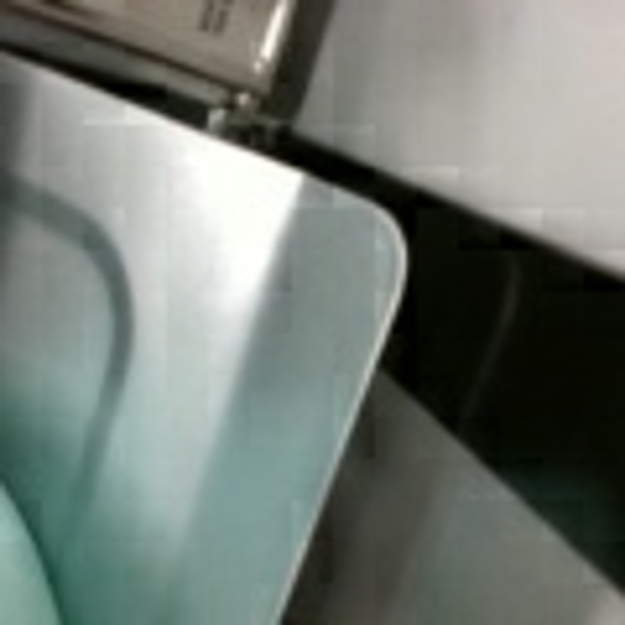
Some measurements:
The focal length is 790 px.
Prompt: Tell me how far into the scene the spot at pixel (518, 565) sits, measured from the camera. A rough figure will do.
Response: 162 mm

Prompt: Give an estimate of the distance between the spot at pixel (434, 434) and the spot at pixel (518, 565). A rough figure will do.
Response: 32 mm

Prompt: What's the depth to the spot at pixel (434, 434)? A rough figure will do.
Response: 175 mm

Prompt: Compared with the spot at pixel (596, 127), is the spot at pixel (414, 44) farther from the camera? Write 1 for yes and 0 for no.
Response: 1

